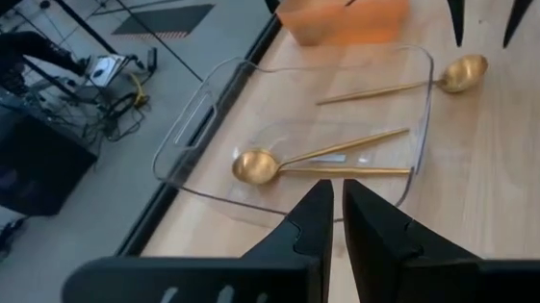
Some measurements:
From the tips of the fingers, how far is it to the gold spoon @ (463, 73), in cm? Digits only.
29.8
